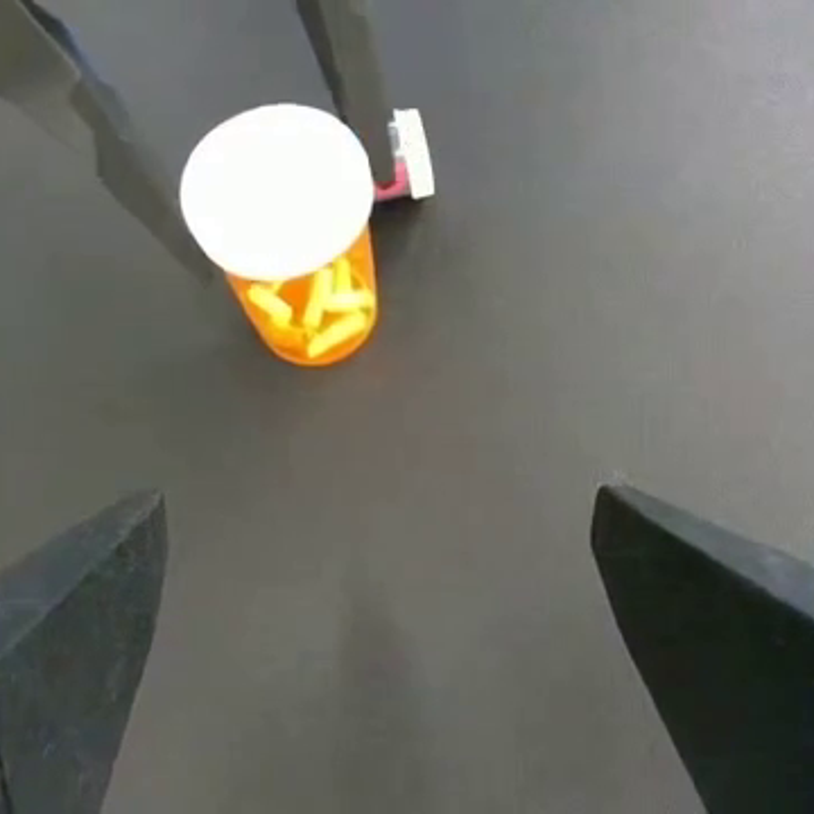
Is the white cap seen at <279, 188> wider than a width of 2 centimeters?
yes
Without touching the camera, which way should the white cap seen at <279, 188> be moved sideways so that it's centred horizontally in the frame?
right
